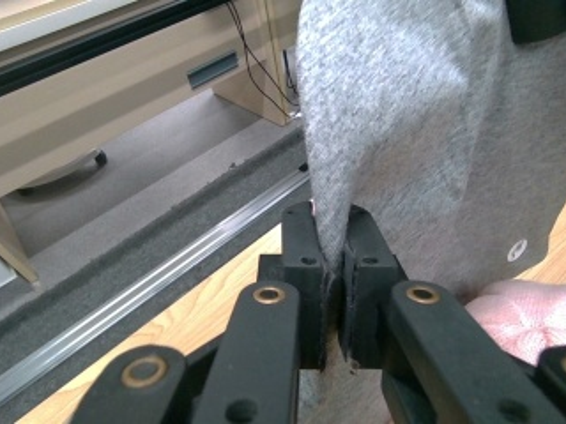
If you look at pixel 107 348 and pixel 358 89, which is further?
pixel 107 348

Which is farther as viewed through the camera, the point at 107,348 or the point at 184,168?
the point at 184,168

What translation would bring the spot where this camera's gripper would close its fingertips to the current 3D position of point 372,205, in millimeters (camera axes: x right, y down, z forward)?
(17, -9, 2)

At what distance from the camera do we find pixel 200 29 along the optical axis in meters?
1.28

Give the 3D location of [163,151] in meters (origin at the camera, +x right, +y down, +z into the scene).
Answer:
(-0.532, -0.272, 1.709)

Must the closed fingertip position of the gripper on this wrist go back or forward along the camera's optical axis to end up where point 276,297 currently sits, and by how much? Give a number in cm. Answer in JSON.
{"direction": "back", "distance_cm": 3.9}

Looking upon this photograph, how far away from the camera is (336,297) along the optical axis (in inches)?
3.58

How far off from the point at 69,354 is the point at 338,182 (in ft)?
4.02

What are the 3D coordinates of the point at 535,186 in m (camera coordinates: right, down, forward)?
(0.121, -0.012, 0.183)

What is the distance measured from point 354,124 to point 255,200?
51.91 inches

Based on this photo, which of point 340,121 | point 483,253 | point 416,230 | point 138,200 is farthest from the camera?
point 138,200

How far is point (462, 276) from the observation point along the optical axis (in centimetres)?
18.7

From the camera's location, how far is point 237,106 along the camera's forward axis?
6.224ft

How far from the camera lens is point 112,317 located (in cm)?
113.5

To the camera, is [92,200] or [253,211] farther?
[92,200]

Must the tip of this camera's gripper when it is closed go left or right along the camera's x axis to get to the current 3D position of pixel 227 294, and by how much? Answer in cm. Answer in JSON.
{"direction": "left", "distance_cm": 7.2}

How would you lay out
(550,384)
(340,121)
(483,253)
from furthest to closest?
1. (483,253)
2. (340,121)
3. (550,384)

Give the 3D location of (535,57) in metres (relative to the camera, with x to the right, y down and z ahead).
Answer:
(0.098, -0.060, 0.148)

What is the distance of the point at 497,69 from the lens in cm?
14.0

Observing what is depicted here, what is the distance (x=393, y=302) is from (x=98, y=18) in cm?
123.2

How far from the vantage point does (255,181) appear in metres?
1.48

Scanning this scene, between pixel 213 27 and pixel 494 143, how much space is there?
134.3 cm

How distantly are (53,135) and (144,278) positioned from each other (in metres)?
0.51

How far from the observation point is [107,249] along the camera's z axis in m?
1.33

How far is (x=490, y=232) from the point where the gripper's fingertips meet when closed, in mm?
115

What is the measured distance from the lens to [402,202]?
126 mm

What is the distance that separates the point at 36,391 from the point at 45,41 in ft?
3.01
